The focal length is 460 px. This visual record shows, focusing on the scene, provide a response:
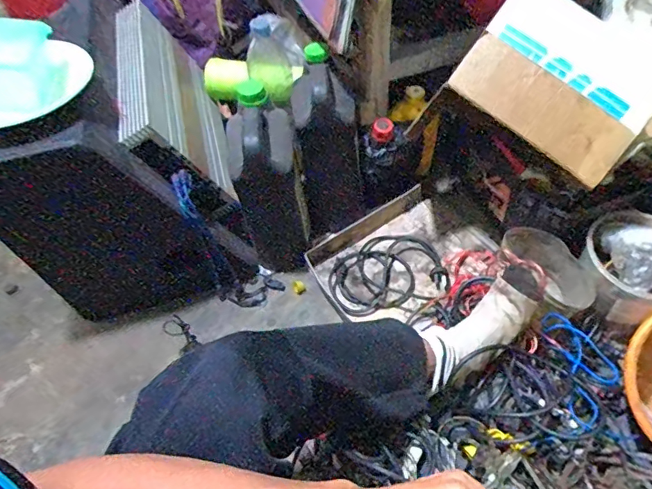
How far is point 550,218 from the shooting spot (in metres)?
0.792

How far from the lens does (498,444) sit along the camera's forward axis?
652mm

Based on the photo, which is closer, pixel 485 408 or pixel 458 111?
pixel 485 408

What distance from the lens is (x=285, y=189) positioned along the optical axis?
2.811 ft

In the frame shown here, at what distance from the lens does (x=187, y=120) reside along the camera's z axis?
83.2 cm

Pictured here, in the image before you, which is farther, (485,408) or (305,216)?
(305,216)

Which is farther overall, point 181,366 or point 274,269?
point 274,269

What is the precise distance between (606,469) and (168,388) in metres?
0.597

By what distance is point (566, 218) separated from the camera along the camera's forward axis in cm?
78.4

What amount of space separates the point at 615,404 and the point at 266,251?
64.5cm

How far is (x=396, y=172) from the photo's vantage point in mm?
912

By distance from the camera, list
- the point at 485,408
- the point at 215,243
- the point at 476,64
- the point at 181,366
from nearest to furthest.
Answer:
the point at 181,366 → the point at 476,64 → the point at 485,408 → the point at 215,243

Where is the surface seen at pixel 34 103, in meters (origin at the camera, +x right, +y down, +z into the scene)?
(-0.444, -0.217, 0.736)

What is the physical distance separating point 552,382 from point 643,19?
0.692 m

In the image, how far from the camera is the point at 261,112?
75.8 centimetres

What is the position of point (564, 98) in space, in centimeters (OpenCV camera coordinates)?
(33.4, -20.6, 62.9)

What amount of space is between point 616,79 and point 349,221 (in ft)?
1.668

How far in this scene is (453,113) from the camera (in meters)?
0.914

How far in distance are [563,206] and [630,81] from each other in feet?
0.733

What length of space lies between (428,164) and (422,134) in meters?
0.082

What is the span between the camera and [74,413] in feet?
2.885

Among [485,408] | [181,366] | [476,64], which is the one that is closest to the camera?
[181,366]

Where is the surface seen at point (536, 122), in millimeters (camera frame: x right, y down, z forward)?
(304, -177, 651)
